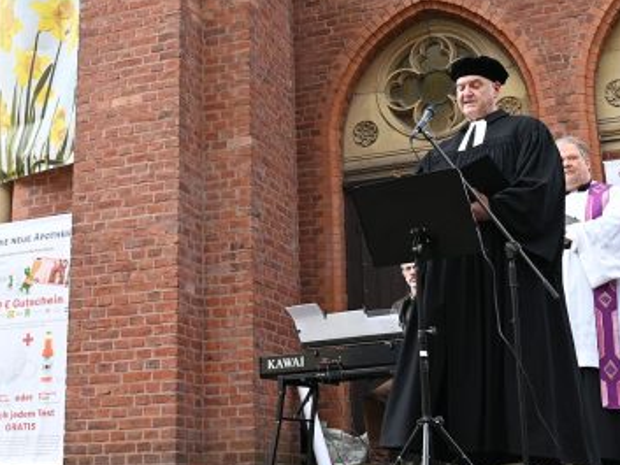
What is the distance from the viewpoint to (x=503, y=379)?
20.0 feet

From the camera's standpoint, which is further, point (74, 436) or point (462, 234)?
point (74, 436)

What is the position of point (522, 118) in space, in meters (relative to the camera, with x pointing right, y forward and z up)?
(1.16, 6.24, 0.62)

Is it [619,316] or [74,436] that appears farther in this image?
[74,436]

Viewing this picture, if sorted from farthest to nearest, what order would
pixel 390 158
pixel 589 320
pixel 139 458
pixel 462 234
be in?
pixel 390 158
pixel 139 458
pixel 589 320
pixel 462 234

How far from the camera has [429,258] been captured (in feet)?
18.8

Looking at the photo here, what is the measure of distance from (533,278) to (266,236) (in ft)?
14.6

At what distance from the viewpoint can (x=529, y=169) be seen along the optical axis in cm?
600

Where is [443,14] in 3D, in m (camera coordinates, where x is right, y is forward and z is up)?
(1.38, 11.75, 2.26)

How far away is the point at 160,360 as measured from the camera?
30.2ft

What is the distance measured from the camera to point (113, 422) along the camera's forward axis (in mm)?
9264

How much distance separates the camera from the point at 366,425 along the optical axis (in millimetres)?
11165

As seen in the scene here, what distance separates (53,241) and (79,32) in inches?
76.5

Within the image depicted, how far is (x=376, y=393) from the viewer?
10981 mm

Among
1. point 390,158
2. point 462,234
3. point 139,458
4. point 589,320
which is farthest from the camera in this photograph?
point 390,158

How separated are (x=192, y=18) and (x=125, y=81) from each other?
856mm

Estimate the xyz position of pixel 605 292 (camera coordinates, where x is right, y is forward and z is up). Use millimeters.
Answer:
(1929, 7592, -387)

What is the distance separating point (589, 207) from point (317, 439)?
2987mm

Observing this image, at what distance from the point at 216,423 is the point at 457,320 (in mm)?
3822

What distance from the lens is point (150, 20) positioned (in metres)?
9.95

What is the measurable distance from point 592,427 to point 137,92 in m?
5.09

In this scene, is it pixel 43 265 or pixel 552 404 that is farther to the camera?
pixel 43 265

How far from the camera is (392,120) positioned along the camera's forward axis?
38.7ft
